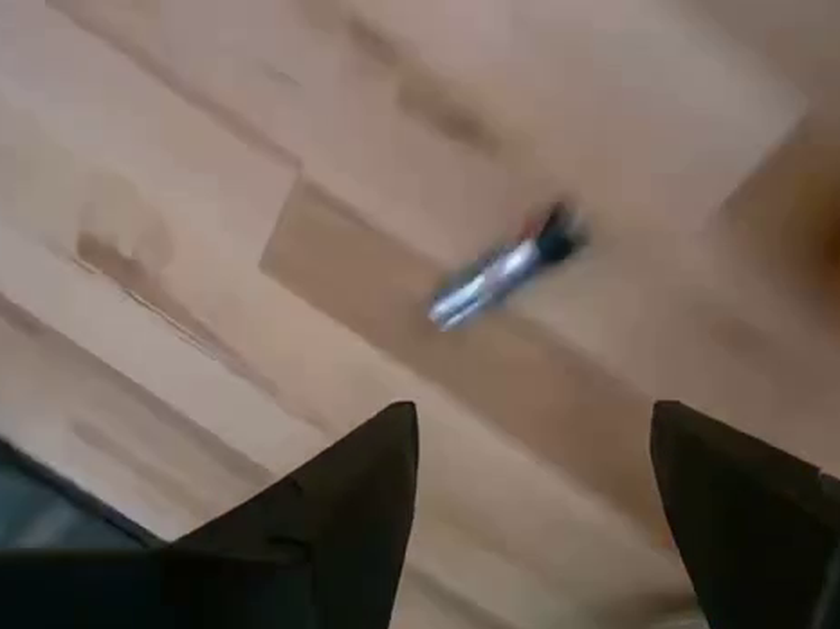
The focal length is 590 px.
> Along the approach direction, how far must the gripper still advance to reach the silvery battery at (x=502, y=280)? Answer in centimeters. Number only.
7.2
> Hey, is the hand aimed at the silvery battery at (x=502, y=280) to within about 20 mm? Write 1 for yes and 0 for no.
1
